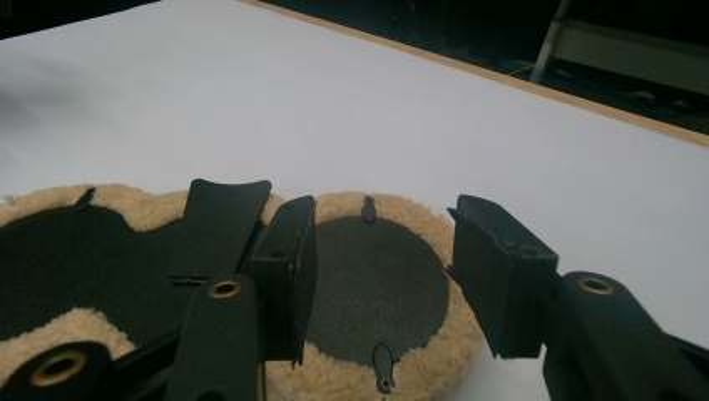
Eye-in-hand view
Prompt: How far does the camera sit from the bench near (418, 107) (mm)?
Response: Around 379 millimeters

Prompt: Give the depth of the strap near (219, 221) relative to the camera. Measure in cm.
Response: Around 25.7 centimeters

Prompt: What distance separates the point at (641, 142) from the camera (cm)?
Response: Around 36.0 centimeters

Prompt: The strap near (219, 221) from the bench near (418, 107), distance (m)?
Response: Around 0.232 meters

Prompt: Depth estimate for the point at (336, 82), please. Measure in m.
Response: Around 0.410 meters

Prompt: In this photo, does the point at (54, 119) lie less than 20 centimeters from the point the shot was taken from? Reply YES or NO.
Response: NO

